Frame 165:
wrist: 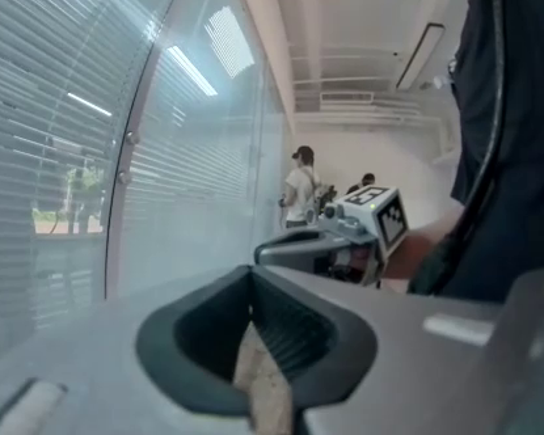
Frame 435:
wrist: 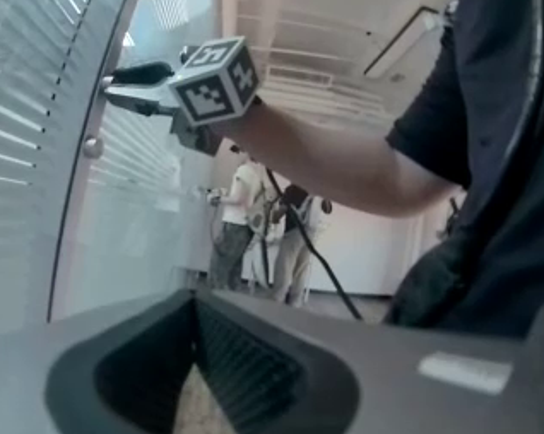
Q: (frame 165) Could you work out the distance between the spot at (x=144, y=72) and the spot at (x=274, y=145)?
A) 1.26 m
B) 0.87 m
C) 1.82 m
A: C) 1.82 m
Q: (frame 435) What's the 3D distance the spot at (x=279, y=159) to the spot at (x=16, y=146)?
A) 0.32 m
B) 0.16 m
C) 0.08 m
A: A) 0.32 m
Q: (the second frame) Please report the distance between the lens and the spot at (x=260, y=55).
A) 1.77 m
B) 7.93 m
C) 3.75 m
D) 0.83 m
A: C) 3.75 m
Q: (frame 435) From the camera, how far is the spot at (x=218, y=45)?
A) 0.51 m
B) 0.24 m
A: B) 0.24 m
